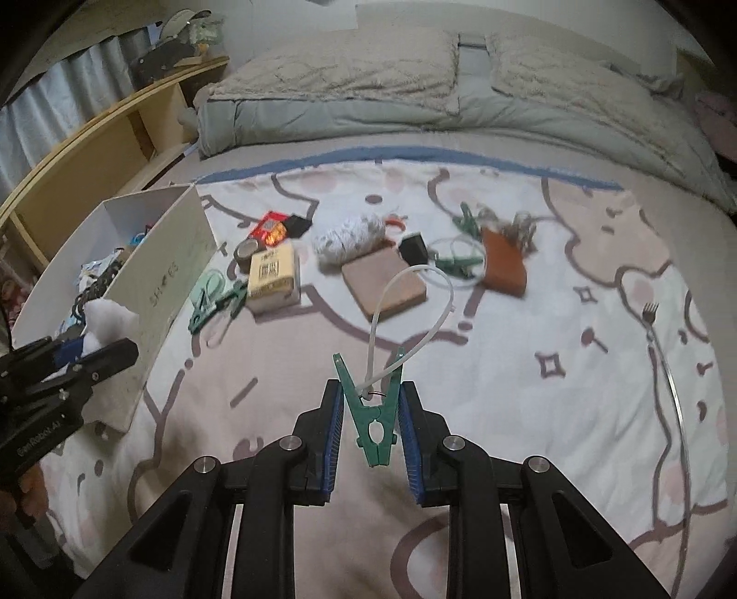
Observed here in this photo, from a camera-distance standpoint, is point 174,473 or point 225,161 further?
point 225,161

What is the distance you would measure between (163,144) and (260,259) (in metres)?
1.01

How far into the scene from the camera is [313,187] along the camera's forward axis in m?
0.41

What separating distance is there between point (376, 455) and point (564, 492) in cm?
7.6

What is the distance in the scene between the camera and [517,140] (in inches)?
20.99

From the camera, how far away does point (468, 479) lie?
0.203 ft

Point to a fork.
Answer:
(652, 318)

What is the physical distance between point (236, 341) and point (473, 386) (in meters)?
0.23

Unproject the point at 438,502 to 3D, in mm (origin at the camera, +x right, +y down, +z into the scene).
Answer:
(19, 51, 65)

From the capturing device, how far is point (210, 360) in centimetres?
25.8

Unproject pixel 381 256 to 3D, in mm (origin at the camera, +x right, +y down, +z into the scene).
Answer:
(11, -65, 299)

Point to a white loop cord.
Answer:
(415, 314)

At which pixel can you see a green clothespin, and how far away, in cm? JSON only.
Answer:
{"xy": [371, 415], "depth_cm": 11.1}

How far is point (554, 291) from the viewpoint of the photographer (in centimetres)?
25.9

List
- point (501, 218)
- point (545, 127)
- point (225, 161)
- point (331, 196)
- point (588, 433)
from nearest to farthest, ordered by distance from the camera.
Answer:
point (588, 433) → point (501, 218) → point (331, 196) → point (545, 127) → point (225, 161)

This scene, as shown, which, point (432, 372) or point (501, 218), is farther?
point (501, 218)

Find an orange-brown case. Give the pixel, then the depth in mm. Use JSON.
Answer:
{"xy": [502, 267], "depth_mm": 269}

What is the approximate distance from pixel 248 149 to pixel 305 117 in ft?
0.60

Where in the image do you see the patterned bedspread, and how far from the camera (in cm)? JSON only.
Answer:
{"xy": [553, 369], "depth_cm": 21.1}

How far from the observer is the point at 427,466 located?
72 millimetres

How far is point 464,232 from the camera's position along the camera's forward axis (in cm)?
32.3

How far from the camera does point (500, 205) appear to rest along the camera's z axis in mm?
342
